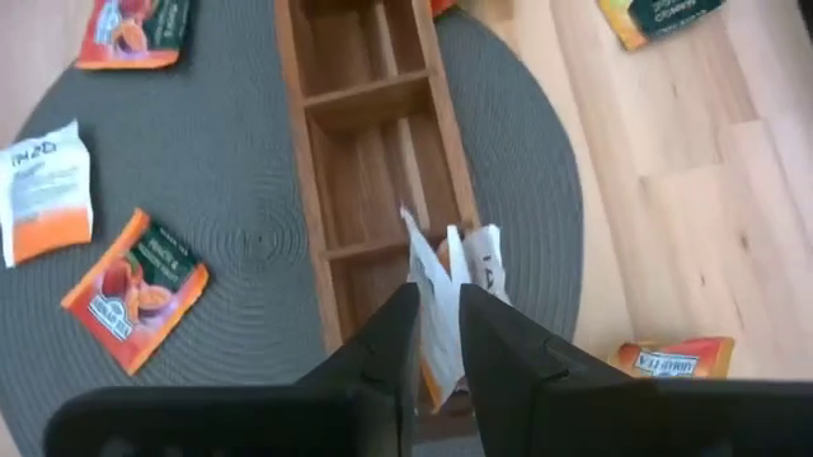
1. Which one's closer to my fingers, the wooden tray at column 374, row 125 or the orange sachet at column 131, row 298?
the wooden tray
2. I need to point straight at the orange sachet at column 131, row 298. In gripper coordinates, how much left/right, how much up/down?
left: 0.171 m, then down: 0.067 m
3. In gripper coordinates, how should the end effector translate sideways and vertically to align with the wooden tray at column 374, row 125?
left: 0.027 m, then up: 0.030 m
